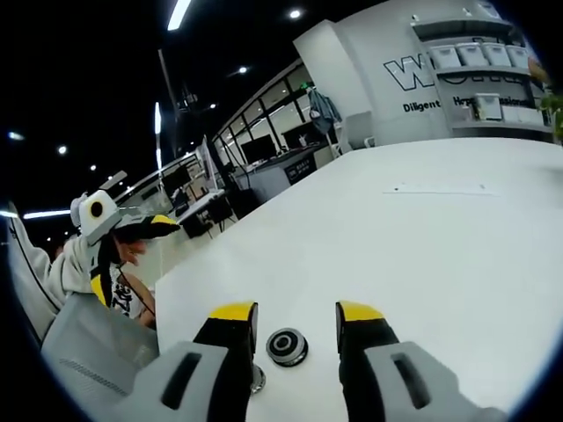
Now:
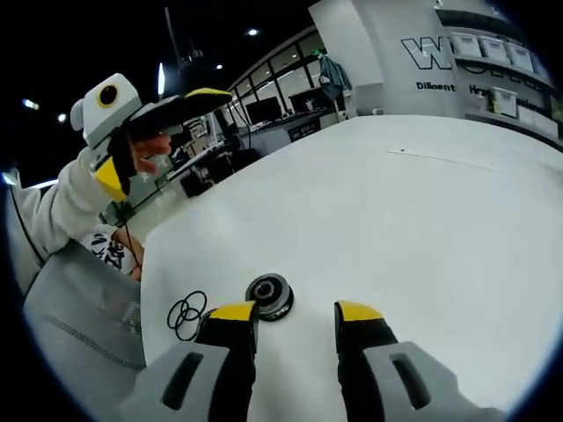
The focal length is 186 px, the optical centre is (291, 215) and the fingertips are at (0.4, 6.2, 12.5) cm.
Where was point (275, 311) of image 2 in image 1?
[292, 359]
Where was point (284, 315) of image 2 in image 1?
[300, 362]
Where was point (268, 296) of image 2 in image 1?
[286, 348]
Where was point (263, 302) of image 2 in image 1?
[281, 353]
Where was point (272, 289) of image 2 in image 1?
[289, 342]
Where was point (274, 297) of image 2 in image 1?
[291, 348]
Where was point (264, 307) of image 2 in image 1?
[282, 356]
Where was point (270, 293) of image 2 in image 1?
[287, 345]
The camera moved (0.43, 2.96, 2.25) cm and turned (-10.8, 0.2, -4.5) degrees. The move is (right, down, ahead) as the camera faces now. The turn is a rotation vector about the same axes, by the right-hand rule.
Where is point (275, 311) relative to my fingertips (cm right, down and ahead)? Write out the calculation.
In image 1: (292, 359)
Lens distortion: too large to triangulate
Depth ≈ 13.6 cm
Right of the camera ≈ -1.2 cm
Down from the camera ≈ 7.7 cm
Offset = (right, down, depth) - fingertips = (-1.2, 7.7, 13.6) - (0.4, 6.2, 12.5) = (-1.6, 1.5, 1.1) cm
Between the fingers? maybe
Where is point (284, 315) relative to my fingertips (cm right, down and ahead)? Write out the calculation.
In image 1: (300, 362)
Lens distortion: too large to triangulate
Depth ≈ 14.0 cm
Right of the camera ≈ -0.6 cm
Down from the camera ≈ 8.3 cm
Offset = (right, down, depth) - fingertips = (-0.6, 8.3, 14.0) - (0.4, 6.2, 12.5) = (-1.0, 2.1, 1.5) cm
Between the fingers? no
